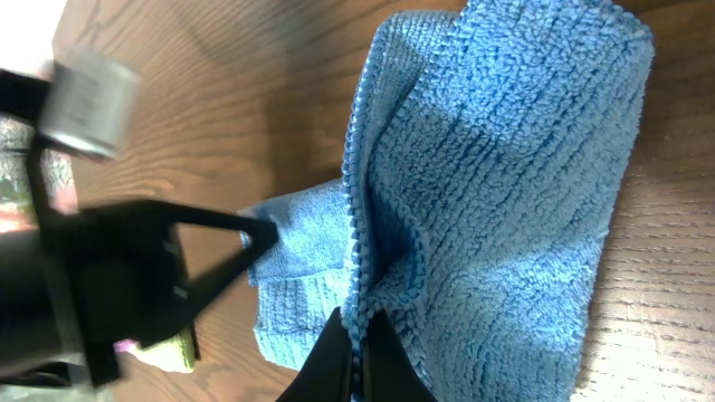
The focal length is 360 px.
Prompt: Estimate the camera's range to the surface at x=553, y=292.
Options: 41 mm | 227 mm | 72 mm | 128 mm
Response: 128 mm

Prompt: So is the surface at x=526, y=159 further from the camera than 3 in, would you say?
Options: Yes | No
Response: Yes

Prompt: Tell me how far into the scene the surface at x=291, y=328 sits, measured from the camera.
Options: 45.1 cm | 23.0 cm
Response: 23.0 cm

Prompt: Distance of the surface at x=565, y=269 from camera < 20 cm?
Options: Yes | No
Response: Yes

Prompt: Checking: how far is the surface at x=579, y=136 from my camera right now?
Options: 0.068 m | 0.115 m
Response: 0.115 m

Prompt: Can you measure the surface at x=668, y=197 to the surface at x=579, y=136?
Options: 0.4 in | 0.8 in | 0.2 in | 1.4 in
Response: 1.4 in

